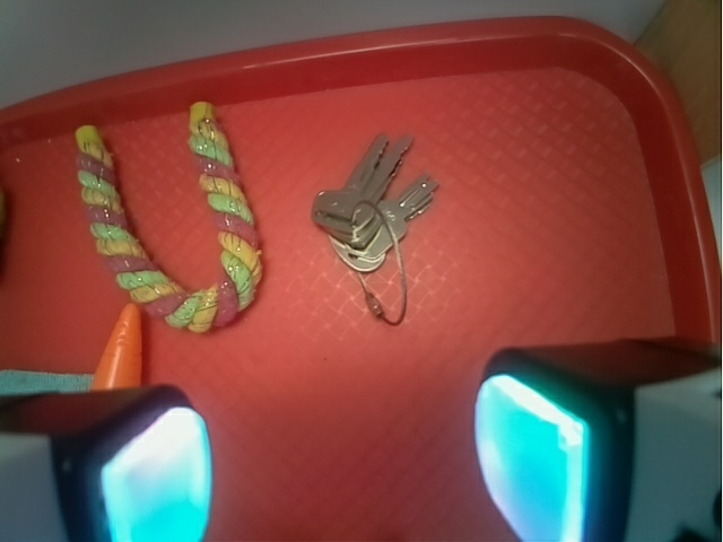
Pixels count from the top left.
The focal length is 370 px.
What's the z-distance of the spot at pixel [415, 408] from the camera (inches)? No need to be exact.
6 inches.

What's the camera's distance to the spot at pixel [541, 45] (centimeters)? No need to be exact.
17 centimeters.

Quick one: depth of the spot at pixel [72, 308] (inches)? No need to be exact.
7 inches.

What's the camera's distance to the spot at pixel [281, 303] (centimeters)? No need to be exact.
17 centimeters.

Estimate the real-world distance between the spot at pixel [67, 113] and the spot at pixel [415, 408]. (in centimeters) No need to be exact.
24 centimeters.

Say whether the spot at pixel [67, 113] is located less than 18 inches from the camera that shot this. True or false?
True.

